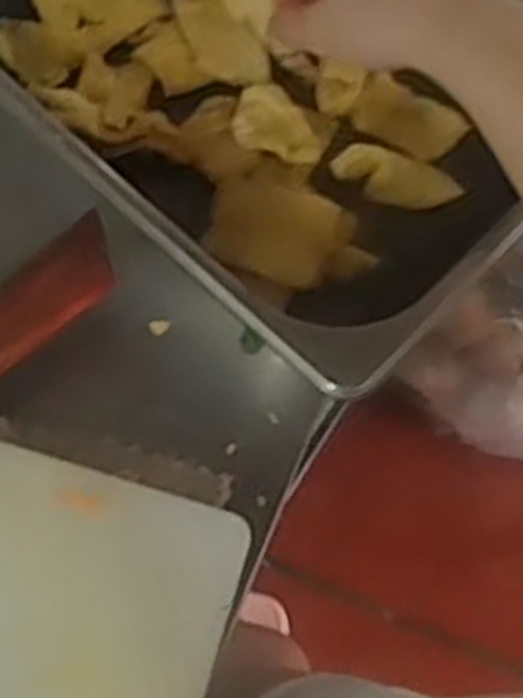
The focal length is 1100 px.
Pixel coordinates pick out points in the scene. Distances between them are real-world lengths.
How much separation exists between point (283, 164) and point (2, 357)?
16.6 centimetres

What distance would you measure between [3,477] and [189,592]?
93mm

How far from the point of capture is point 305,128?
548 mm

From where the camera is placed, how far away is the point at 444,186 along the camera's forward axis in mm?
553

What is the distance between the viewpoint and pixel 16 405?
506 mm

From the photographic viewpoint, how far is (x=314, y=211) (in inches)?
20.62

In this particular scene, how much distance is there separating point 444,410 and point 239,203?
2.584ft

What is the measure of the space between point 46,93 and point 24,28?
0.053 m

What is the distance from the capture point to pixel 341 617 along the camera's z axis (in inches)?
50.18

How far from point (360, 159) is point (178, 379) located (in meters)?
0.136

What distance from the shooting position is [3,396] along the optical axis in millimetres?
508

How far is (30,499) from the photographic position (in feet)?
1.528

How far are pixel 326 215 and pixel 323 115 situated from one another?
0.228ft

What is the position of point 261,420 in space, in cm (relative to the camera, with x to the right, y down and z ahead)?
(0.0, 3.3, 51.8)

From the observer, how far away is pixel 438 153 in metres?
0.558

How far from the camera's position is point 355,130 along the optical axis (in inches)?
22.60

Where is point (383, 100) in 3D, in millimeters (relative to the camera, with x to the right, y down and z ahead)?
(63, -129, 580)

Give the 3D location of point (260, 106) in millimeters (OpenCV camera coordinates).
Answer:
(-1, -119, 544)
